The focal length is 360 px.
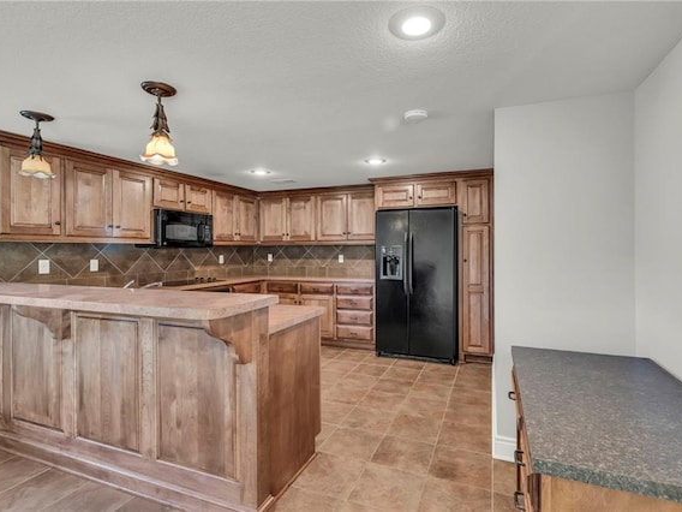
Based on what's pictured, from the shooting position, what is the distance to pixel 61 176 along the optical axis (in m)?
3.07

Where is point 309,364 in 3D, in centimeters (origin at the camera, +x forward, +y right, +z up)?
(222, -19, -67)

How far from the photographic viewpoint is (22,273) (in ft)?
10.2

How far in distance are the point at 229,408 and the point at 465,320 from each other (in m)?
3.01

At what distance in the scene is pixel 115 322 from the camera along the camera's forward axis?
197cm

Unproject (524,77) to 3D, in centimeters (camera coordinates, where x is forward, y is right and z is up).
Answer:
(178, 92, 89)

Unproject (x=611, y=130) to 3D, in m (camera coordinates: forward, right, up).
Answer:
(1.91, 1.47, 0.68)

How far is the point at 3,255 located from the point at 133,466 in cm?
224

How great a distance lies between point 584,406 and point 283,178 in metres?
3.84

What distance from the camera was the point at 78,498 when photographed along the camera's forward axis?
6.20ft

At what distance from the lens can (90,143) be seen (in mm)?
2977

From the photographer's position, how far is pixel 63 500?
1873 millimetres

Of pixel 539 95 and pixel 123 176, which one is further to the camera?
pixel 123 176

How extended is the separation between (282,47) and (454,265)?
2.98 meters

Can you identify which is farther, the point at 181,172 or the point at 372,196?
the point at 372,196

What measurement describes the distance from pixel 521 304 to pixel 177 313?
1.84m

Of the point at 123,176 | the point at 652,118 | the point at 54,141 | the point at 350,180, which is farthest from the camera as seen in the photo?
the point at 350,180

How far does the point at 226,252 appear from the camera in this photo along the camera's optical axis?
17.8 feet

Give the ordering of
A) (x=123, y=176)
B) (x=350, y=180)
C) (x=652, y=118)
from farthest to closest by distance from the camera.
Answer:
(x=350, y=180)
(x=123, y=176)
(x=652, y=118)

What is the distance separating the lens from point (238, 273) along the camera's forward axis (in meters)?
5.62

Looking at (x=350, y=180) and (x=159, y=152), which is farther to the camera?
(x=350, y=180)

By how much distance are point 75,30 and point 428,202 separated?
3526 millimetres

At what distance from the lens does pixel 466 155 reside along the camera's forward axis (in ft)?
11.1
